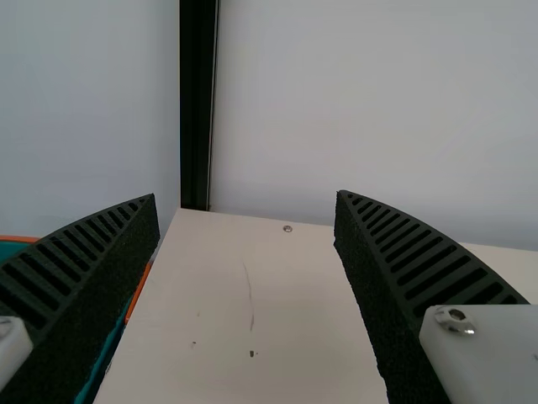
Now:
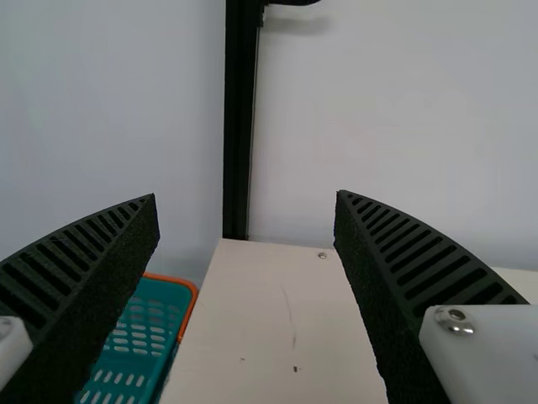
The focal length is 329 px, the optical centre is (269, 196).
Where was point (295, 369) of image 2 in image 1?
[251, 353]
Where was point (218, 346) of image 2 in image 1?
[168, 329]
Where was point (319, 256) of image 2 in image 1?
[284, 229]
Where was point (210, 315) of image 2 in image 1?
[162, 294]
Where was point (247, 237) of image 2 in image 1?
[208, 208]
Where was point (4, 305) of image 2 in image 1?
on the gripper
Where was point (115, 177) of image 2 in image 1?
[57, 135]
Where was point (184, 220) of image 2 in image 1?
[139, 187]
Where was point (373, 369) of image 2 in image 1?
[334, 351]
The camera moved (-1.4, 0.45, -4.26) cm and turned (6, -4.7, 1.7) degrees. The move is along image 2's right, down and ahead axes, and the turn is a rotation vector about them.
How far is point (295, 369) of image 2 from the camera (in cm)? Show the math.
Same point in image 1: (251, 353)
Lens distortion: small
With the camera's turn undone = (251, 353) rotated by (-6, 4.7, -1.7) degrees = (283, 398)
Shift in y = 398 - 369 = 29 px
Pixels from centre = 398 - 196 = 202 px
Depth = (focal length · move down - pixels from centre · move ahead) / shift = (329 · 0.45 - 202 · (-4.26)) / 29 = (148.05 - (-860.52)) / 29 = 1008.57 / 29 = 34.8 cm
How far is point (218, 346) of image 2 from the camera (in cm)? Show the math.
Same point in image 1: (168, 329)
Lens distortion: small
With the camera's turn undone = (168, 329) rotated by (-6, 4.7, -1.7) degrees = (197, 370)
Shift in y = 370 - 346 = 24 px
Pixels from centre = 370 - 196 = 174 px
Depth = (focal length · move down - pixels from centre · move ahead) / shift = (329 · 0.45 - 174 · (-4.26)) / 24 = (148.05 - (-741.24)) / 24 = 889.29 / 24 = 37.1 cm
